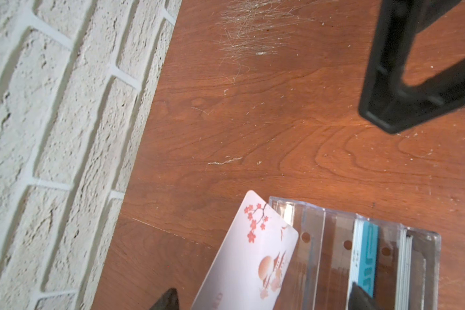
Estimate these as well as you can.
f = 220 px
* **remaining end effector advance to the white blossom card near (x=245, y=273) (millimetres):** 15
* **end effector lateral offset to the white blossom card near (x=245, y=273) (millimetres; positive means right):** -8
